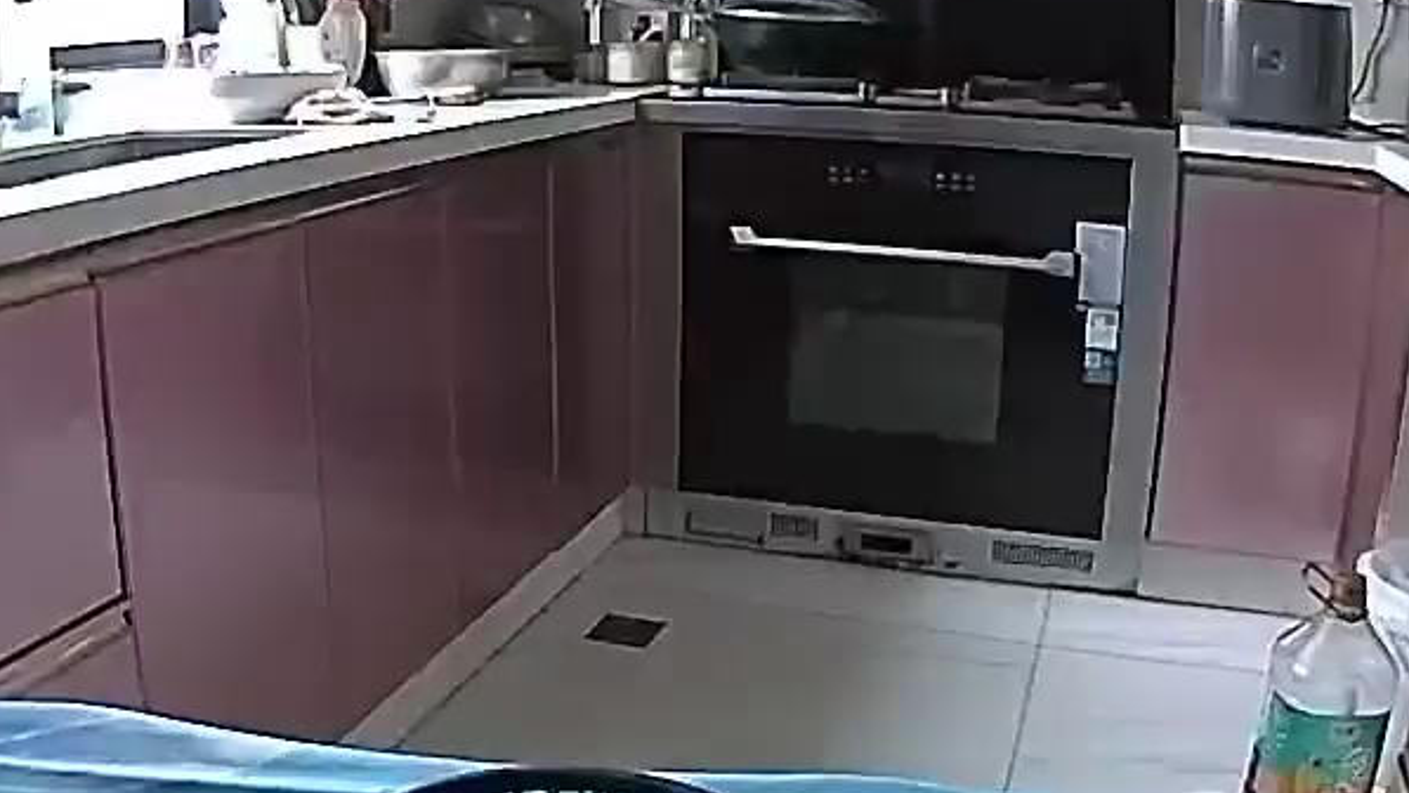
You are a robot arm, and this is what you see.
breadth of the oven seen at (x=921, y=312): 82 centimeters
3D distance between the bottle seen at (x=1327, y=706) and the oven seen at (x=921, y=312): 102 centimeters
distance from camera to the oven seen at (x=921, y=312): 234 centimeters
